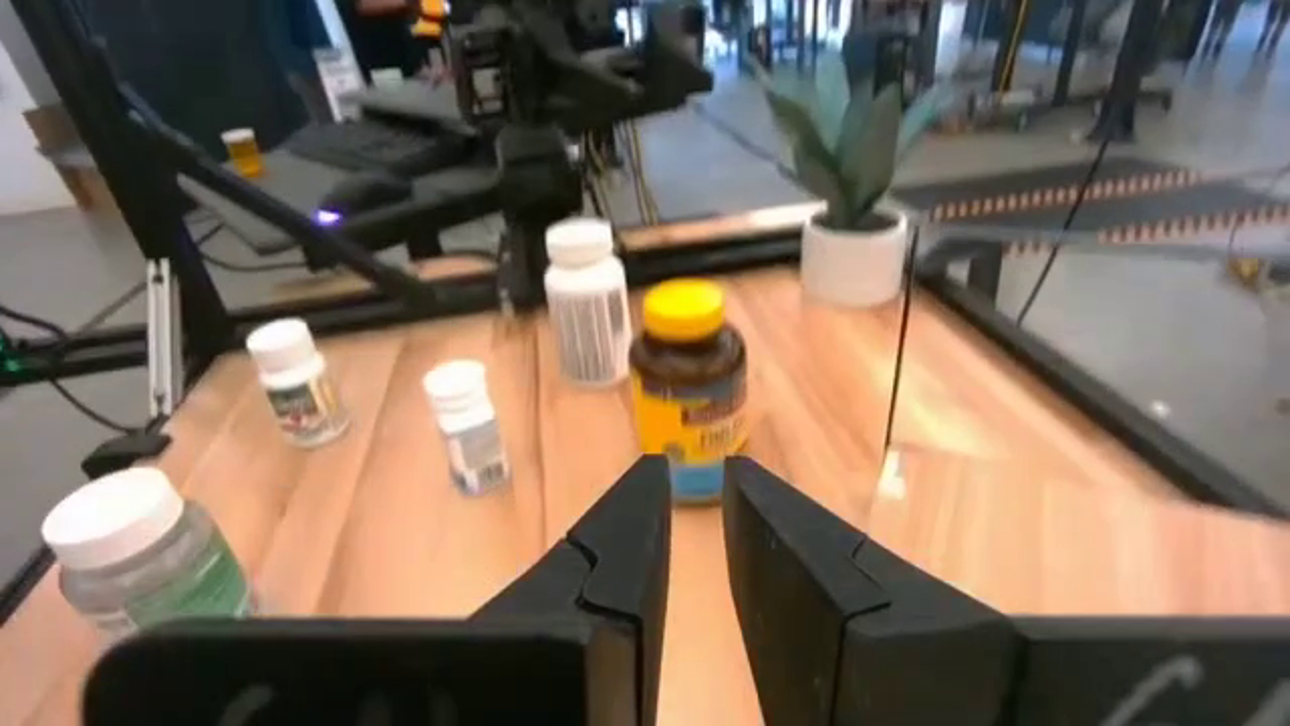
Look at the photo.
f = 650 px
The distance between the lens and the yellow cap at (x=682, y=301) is 37 centimeters.
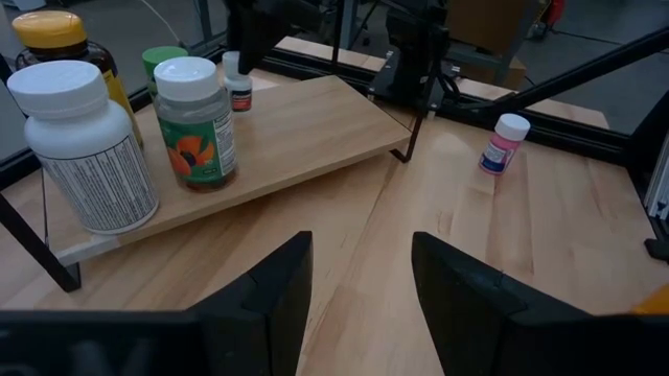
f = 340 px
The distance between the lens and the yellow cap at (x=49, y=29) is 27 centimeters.
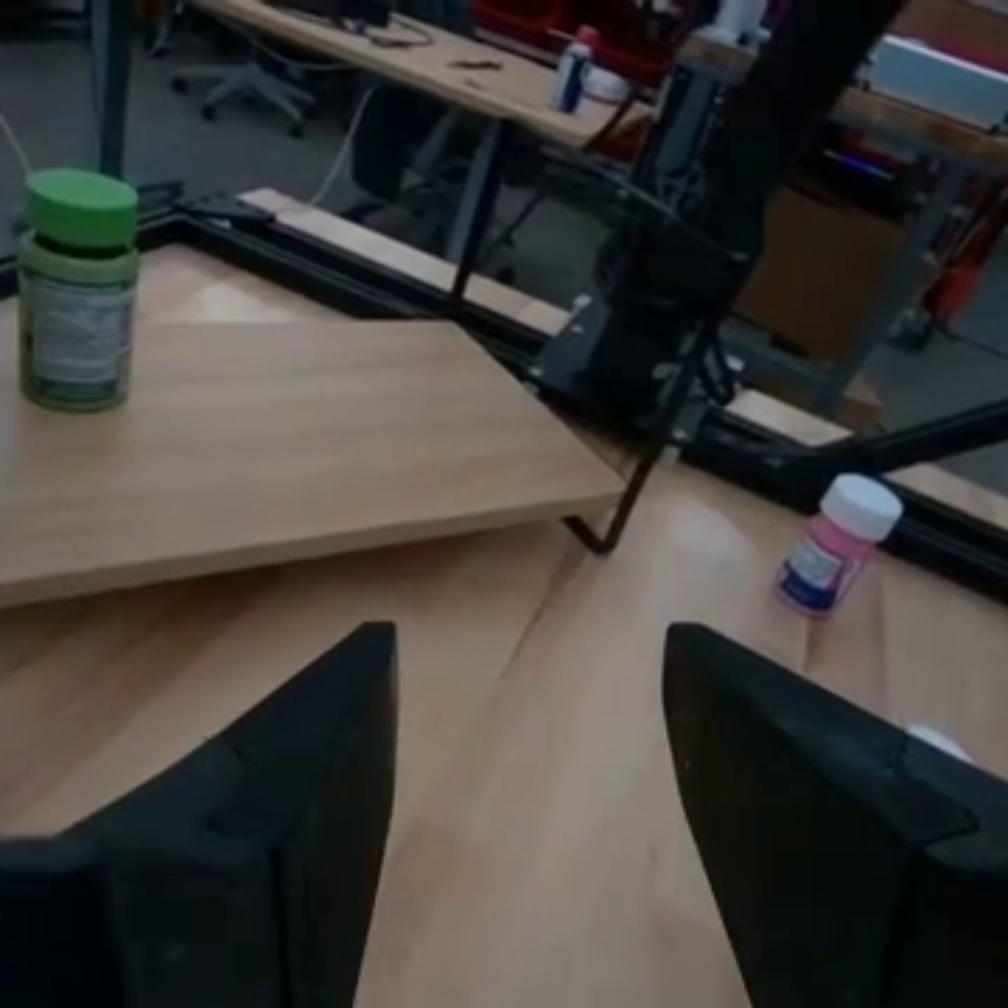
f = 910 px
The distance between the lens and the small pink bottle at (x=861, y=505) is 49 centimeters.
